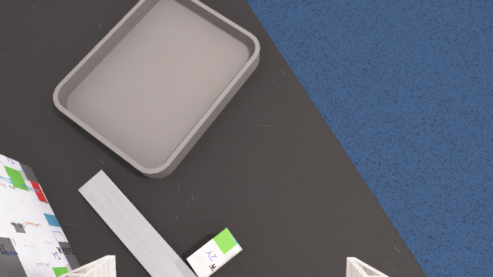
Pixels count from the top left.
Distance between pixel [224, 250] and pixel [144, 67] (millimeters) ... 223
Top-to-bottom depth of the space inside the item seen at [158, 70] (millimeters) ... 19
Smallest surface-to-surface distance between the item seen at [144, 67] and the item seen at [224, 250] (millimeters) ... 83
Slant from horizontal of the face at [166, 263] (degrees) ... 0
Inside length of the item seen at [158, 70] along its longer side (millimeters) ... 177
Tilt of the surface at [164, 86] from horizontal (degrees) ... 0
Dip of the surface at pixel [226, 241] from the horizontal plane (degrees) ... 0
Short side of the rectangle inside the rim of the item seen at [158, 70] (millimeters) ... 139
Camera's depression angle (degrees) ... 72
